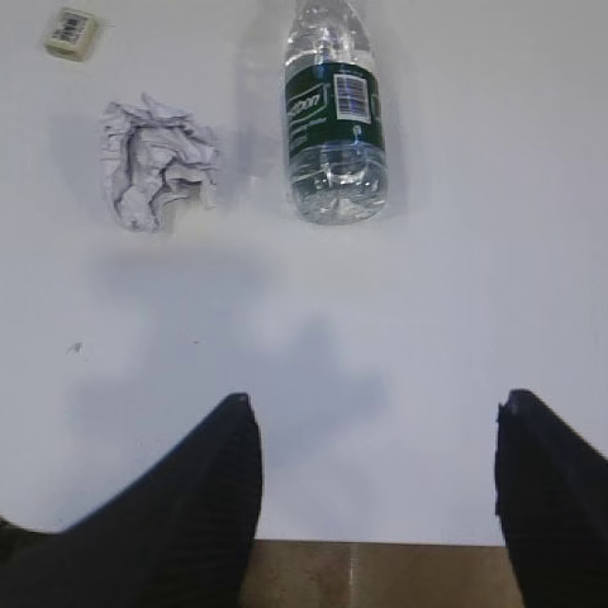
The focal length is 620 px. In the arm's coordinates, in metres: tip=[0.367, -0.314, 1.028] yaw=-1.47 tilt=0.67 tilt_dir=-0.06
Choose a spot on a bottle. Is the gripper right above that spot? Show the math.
Bottle: pixel (335, 120)
Going straight down, the gripper lands at: (316, 421)
Gap right in the image ≈ 0.008 m
Gap up in the image ≈ 0.170 m
Image right, in the arm's axes = (cos(yaw), sin(yaw)) = (cos(-1.47), sin(-1.47)) = (0.101, -0.995)
Image up, in the arm's axes = (-sin(yaw), cos(yaw)) = (0.995, 0.101)
Move = gap right * image right + gap up * image up = 0.008 * (0.101, -0.995) + 0.170 * (0.995, 0.101) = (0.170, 0.009) m
Target = tip + move = (0.367, -0.314) + (0.170, 0.009) = (0.537, -0.305) m
Length of the move = sqrt(0.170^2 + 0.009^2) = 0.170 m
Lined up (within 0.02 m)? 0.170 >= 0.02, so no
